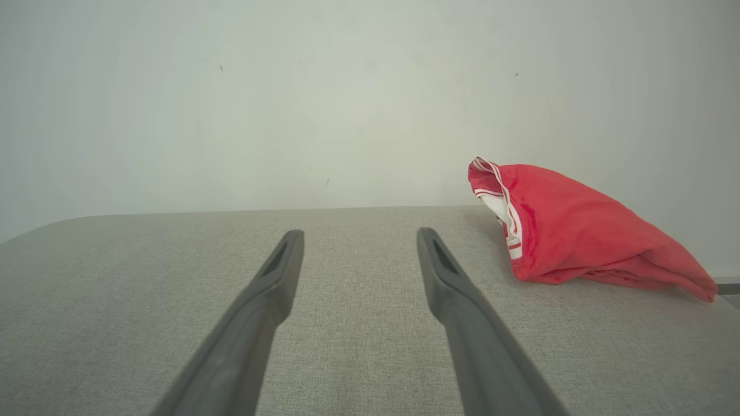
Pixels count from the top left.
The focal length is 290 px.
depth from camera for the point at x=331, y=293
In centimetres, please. Roughly 27.6 cm.
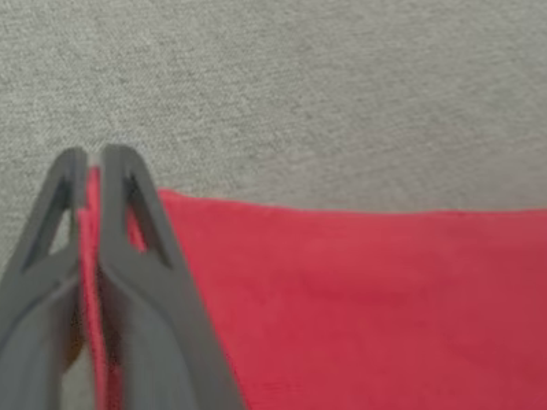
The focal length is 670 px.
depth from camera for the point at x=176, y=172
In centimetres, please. Roughly 16.3 cm.
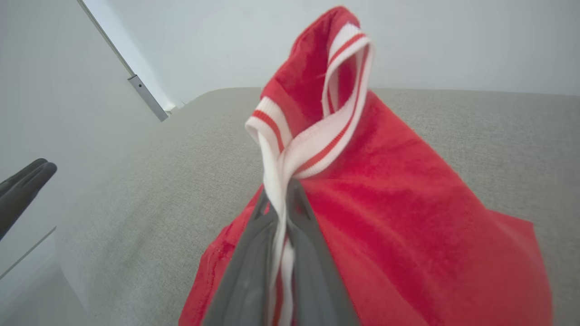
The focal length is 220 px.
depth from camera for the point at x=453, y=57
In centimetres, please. Roughly 41.2 cm.
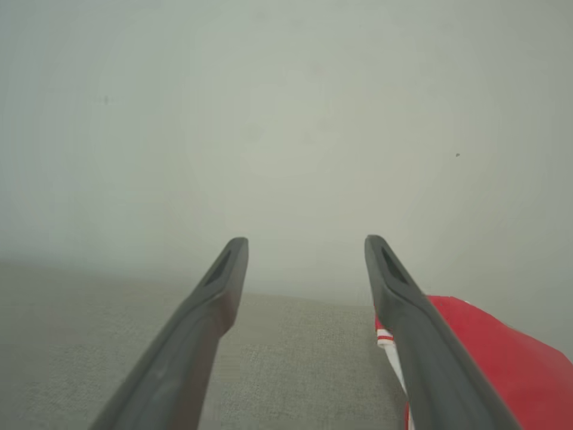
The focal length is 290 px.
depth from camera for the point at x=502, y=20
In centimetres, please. Roughly 39.0 cm.
